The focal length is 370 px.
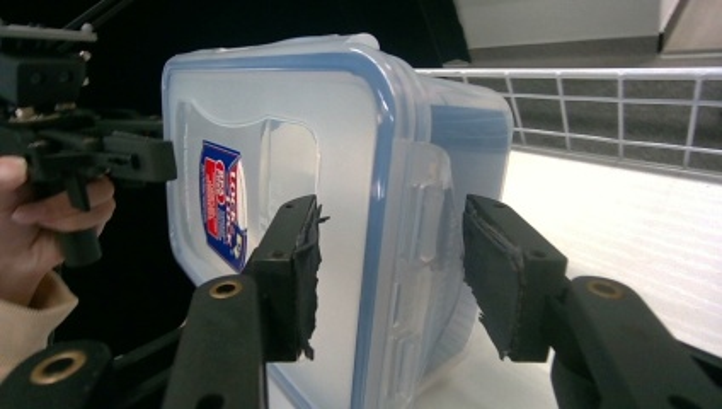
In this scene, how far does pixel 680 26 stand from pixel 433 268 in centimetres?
181.1

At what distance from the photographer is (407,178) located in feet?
0.275

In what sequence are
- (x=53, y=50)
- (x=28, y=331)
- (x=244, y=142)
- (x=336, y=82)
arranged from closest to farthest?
(x=336, y=82), (x=244, y=142), (x=53, y=50), (x=28, y=331)

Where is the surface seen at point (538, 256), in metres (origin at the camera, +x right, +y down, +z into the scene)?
(0.034, 0.010, 0.070)

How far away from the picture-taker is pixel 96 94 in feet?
3.168

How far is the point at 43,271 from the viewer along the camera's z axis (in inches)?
11.86

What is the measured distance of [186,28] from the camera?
1.062m

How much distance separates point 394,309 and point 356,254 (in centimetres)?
1.6

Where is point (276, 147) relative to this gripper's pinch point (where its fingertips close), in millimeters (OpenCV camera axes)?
(-41, -29, 31)

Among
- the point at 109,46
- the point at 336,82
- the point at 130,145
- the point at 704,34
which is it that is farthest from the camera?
the point at 704,34

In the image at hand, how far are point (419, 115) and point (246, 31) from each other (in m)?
1.258

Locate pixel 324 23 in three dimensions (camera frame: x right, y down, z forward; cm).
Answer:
(-12.8, -64.2, 130.8)

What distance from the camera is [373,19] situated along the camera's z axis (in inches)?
49.73

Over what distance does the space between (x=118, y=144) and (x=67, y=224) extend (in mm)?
96

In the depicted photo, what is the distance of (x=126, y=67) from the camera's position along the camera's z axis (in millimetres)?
995

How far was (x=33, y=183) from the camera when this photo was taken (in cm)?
24.1

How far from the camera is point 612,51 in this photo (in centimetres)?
142.7

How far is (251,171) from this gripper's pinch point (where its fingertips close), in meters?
0.085

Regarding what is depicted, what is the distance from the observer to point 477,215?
91mm

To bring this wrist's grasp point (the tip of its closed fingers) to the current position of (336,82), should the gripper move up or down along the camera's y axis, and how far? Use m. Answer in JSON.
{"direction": "up", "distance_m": 0.038}

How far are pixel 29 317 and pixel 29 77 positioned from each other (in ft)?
0.654

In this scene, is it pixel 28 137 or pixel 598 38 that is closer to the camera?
pixel 28 137

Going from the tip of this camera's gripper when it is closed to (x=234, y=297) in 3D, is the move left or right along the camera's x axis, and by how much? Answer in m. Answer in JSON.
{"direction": "left", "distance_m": 0.030}

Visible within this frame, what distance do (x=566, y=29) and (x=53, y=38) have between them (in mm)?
1707

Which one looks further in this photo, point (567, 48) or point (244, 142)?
point (567, 48)

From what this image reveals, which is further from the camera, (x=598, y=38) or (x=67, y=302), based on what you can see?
(x=598, y=38)

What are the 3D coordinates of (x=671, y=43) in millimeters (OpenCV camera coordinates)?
(1110, -573, 1311)
